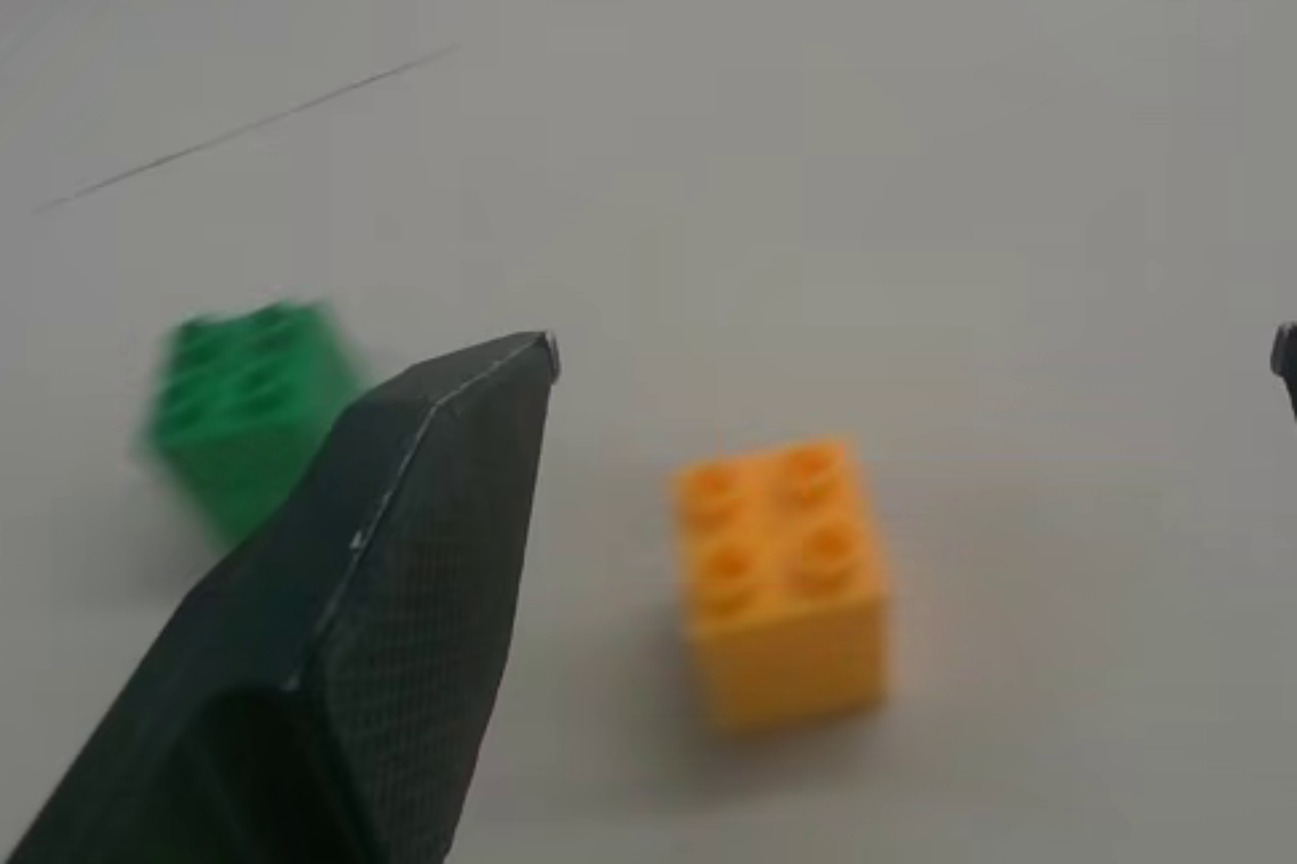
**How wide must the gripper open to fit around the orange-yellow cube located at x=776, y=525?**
28 mm

